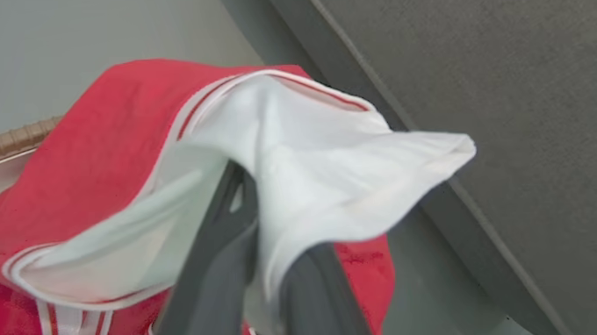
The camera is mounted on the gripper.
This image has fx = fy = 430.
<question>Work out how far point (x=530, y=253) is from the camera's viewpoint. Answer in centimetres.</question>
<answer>34.2 centimetres or so.</answer>
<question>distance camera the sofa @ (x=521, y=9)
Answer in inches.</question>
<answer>10.3 inches, roughly.</answer>
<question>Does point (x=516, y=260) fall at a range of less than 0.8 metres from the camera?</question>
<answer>Yes.</answer>
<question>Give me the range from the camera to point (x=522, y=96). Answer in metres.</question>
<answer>It's about 0.286 metres away.</answer>
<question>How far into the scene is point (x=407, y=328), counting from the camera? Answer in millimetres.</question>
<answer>About 436 millimetres from the camera.</answer>
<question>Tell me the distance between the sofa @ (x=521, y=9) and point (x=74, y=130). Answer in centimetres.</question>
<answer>Roughly 26.0 centimetres in a straight line.</answer>
